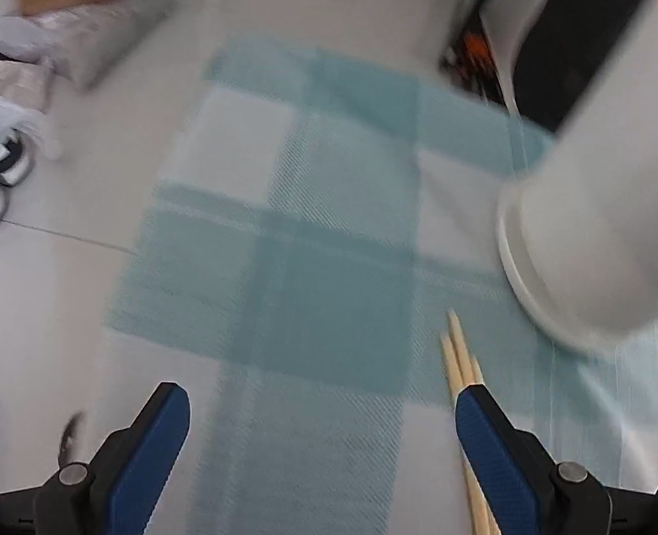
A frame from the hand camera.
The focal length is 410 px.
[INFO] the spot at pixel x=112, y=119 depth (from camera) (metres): 0.689
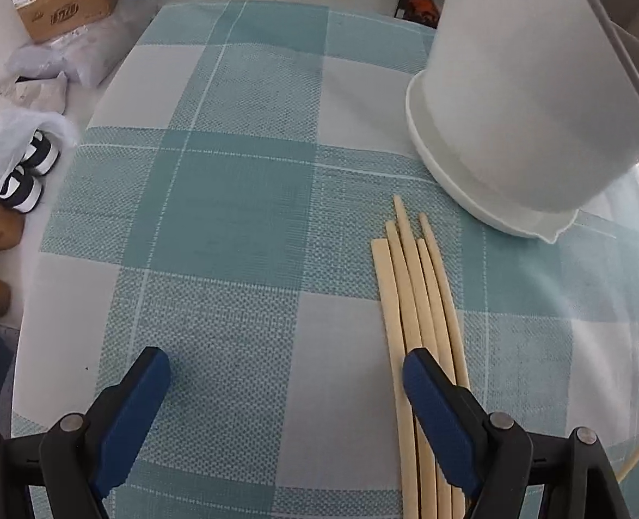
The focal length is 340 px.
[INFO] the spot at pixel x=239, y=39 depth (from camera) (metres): 0.175
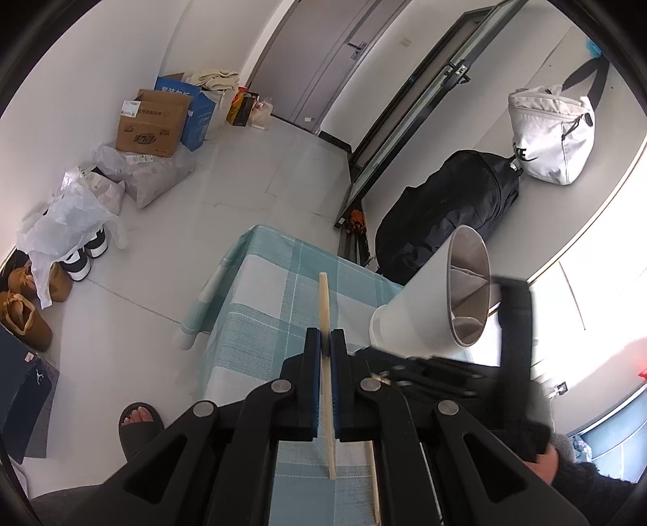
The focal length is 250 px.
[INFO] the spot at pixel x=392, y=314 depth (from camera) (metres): 0.285
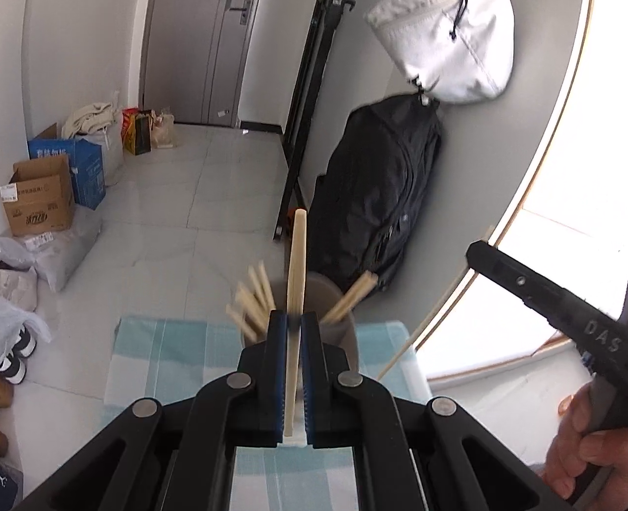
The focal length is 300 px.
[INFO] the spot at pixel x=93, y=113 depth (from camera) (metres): 0.966
